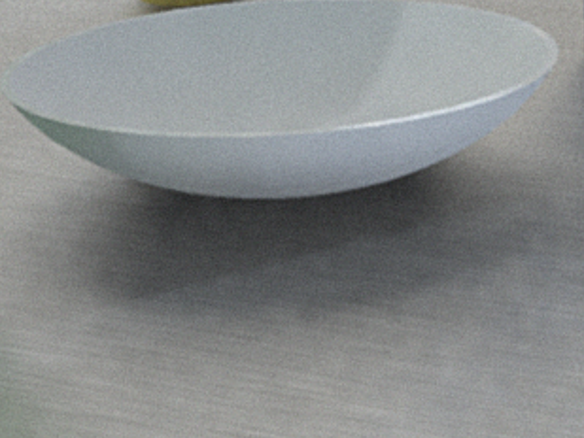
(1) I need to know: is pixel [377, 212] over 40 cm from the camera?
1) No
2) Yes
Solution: 2
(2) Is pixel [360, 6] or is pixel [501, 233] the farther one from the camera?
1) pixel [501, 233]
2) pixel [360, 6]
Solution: 2
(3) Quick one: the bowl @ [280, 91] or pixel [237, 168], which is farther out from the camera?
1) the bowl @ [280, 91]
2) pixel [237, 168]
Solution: 1
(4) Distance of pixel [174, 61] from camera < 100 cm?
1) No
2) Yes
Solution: 2
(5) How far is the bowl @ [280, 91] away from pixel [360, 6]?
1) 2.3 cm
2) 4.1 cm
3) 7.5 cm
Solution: 2
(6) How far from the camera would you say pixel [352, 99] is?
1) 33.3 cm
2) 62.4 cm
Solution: 2
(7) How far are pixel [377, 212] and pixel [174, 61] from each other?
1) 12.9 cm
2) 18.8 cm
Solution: 1
